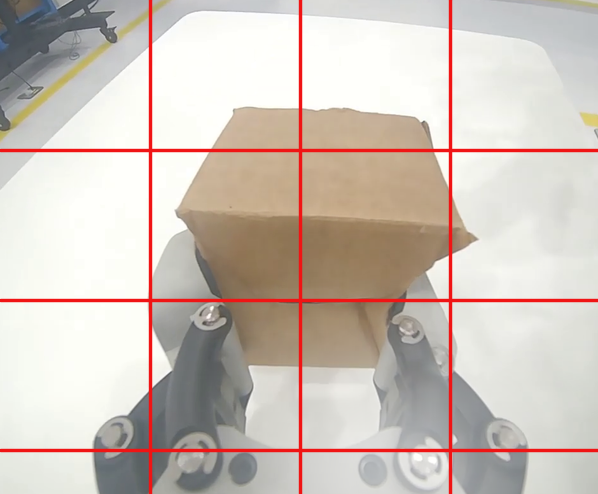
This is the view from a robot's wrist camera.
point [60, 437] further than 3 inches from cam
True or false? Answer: true
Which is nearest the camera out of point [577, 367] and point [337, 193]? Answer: point [337, 193]
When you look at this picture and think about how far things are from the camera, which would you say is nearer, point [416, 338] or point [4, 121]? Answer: point [416, 338]
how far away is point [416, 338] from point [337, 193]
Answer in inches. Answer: around 1.9 inches
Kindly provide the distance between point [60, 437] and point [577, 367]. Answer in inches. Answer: around 12.9 inches
